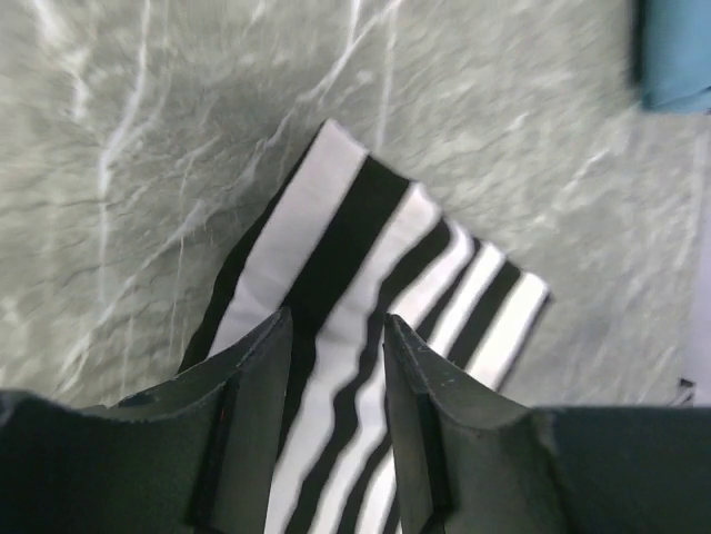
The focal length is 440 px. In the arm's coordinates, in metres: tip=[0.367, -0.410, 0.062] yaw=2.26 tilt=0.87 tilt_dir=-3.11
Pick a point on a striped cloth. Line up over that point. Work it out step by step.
Striped cloth: pixel (341, 203)
Where the gripper would land: (300, 302)
Error right in the picture ≈ 0.010 m
Error up in the picture ≈ 0.039 m
Picture right, in the arm's axes = (cos(yaw), sin(yaw)) = (cos(2.26), sin(2.26)) = (-0.636, 0.772)
Picture up, in the arm's axes = (-sin(yaw), cos(yaw)) = (-0.772, -0.636)
Move = error right * picture right + error up * picture up = 0.010 * (-0.636, 0.772) + 0.039 * (-0.772, -0.636) = (-0.036, -0.017) m
New position = tip + move = (0.367, -0.410) + (-0.036, -0.017) = (0.331, -0.427) m
Distance to move = sqrt((-0.036)^2 + (-0.017)^2) = 0.040 m
Lined up already (within 0.02 m)? 0.040 >= 0.02, so no
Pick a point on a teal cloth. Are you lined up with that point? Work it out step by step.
Teal cloth: pixel (678, 25)
Where the gripper would land: (300, 302)
Error right in the picture ≈ 0.242 m
Error up in the picture ≈ 0.136 m
Picture right, in the arm's axes = (cos(yaw), sin(yaw)) = (cos(2.26), sin(2.26)) = (-0.636, 0.772)
Picture up, in the arm's axes = (-sin(yaw), cos(yaw)) = (-0.772, -0.636)
Move = error right * picture right + error up * picture up = 0.242 * (-0.636, 0.772) + 0.136 * (-0.772, -0.636) = (-0.259, 0.100) m
New position = tip + move = (0.367, -0.410) + (-0.259, 0.100) = (0.108, -0.310) m
Distance to move = sqrt((-0.259)^2 + 0.100^2) = 0.278 m
Lined up (within 0.02 m)? 0.278 >= 0.02, so no
